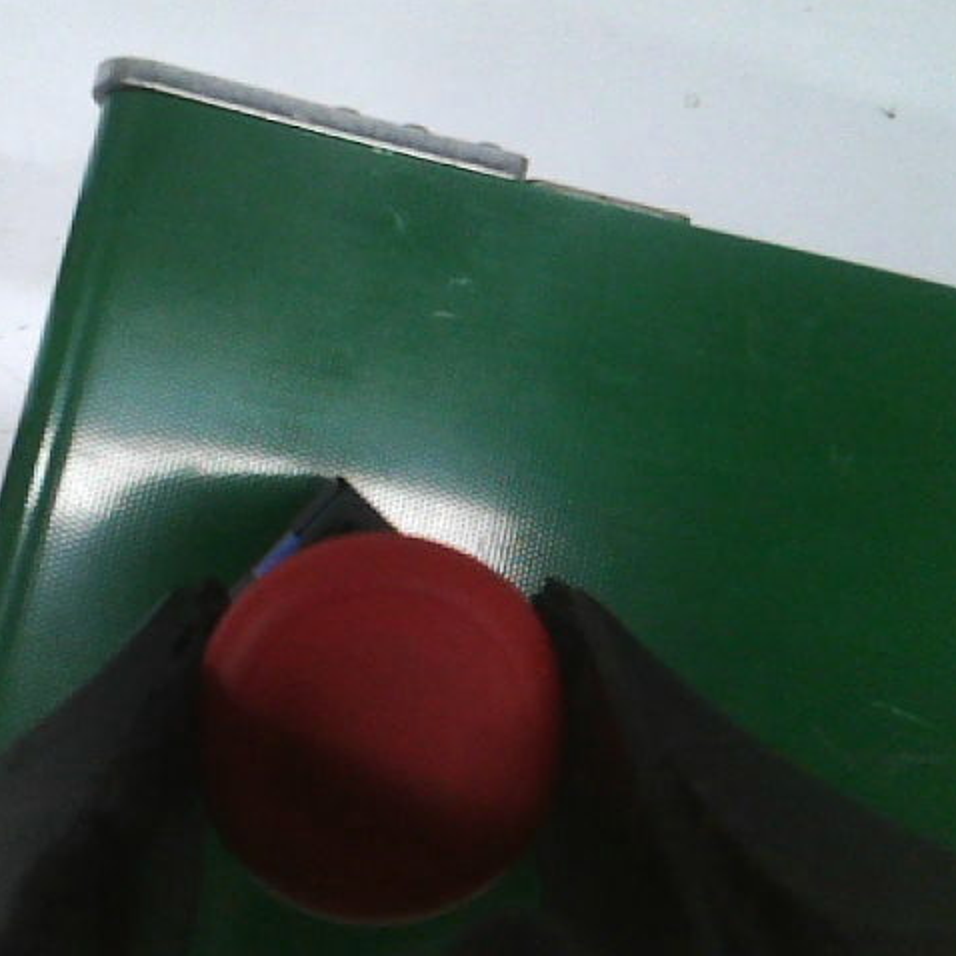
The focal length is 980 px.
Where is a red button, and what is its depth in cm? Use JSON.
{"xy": [381, 749], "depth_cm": 9.7}
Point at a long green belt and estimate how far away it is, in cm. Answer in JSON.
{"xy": [577, 459], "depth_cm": 18.0}
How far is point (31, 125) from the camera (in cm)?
24.6
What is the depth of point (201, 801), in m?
0.097
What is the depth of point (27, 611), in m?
0.168
